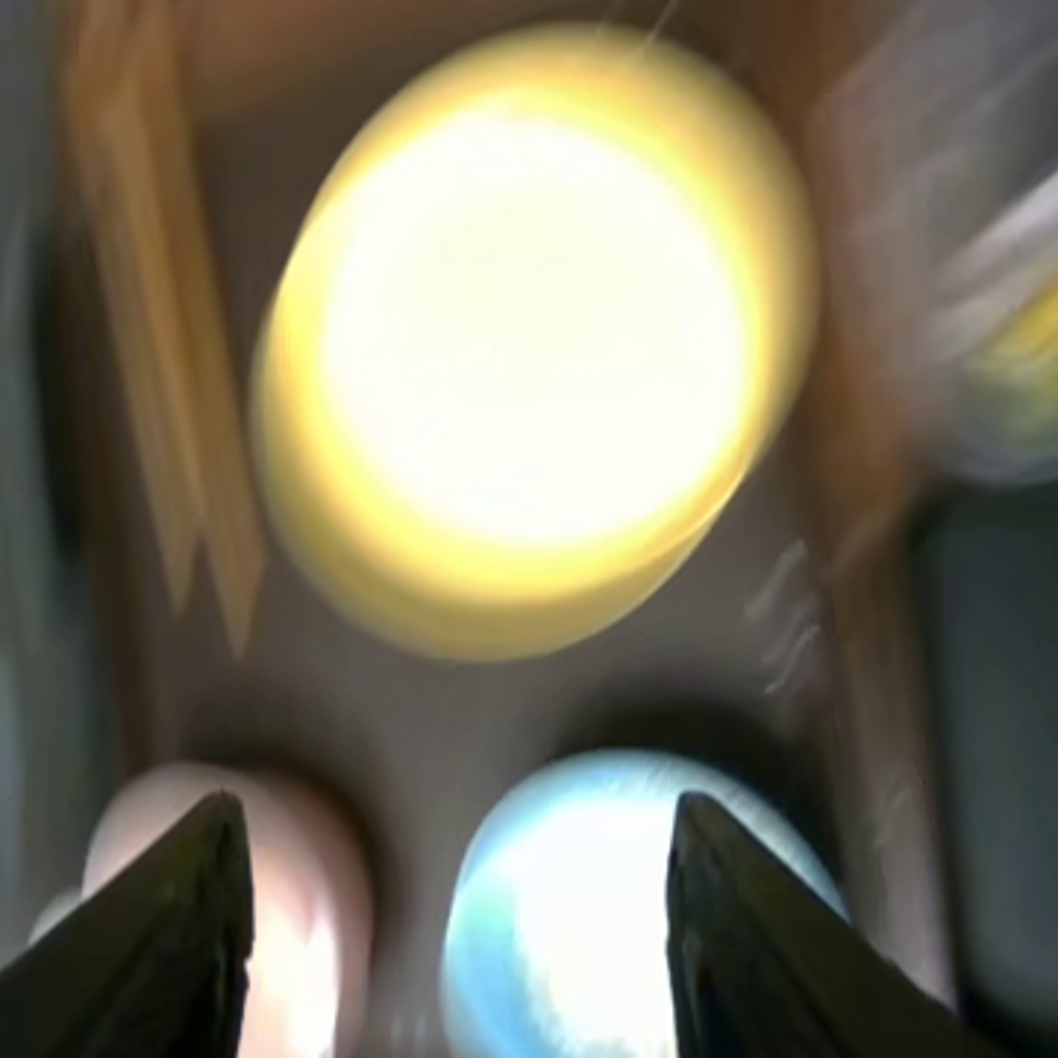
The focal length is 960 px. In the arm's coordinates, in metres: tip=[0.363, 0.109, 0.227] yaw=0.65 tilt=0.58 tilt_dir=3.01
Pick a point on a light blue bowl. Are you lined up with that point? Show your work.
Light blue bowl: at (556, 985)
Where the gripper would land: (757, 611)
Error right in the picture ~ -0.058 m
Error up in the picture ~ -0.124 m
Picture right, in the arm's axes = (cos(yaw), sin(yaw)) = (cos(0.65), sin(0.65)) = (0.796, 0.605)
Picture up, in the arm's axes = (-sin(yaw), cos(yaw)) = (-0.605, 0.796)
Move = error right * picture right + error up * picture up = -0.058 * (0.796, 0.605) + (-0.124) * (-0.605, 0.796) = (0.029, -0.134) m
Target = tip + move = (0.363, 0.109) + (0.029, -0.134) = (0.392, -0.025) m
Length of the move = sqrt(0.029**2 + (-0.134)**2) = 0.137 m
Lined up (within 0.02 m)? 0.137 >= 0.02, so no
